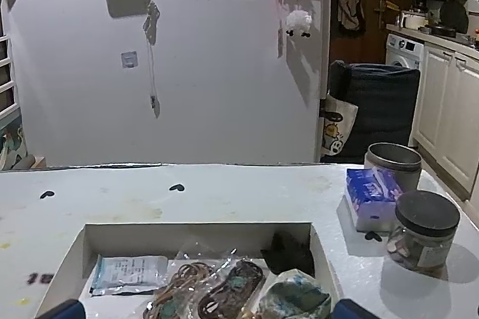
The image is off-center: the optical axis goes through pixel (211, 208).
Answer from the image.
in camera coordinates (x forward, y left, z up), what is the position of the tissue pack? use millimetres.
(542, -240, 14)

Give the blue packet's coordinates in the camera frame, in millimetres, with axes x forward, y left, z up.
(487, 107, -86)

In the camera's frame, with x forward, y left, z up, what is the (x, y, z) position of the teal patterned scrunchie in millimetres?
(387, -92, -95)

so where's the black-lidded jar relative to the camera? x, y, z please, in millimetres, axes x forward, y left, z up.
(448, -277, -35)

